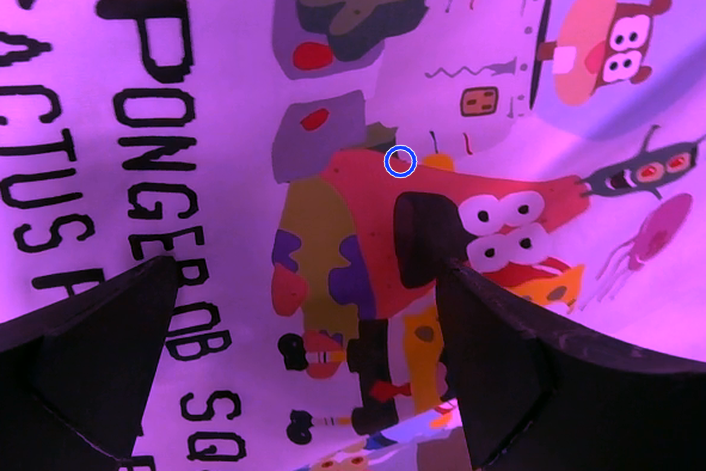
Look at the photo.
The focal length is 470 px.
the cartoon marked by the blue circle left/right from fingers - 2.7 centimetres to the right
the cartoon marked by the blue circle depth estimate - 12.8 centimetres
